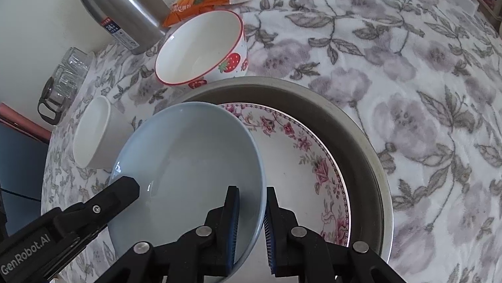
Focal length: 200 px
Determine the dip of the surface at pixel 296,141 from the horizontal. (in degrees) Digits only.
48
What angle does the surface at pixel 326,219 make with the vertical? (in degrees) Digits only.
45
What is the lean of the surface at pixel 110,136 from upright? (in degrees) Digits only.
16
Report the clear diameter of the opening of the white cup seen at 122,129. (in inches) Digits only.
4
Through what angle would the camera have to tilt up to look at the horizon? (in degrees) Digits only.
64
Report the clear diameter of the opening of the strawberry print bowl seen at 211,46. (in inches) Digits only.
4
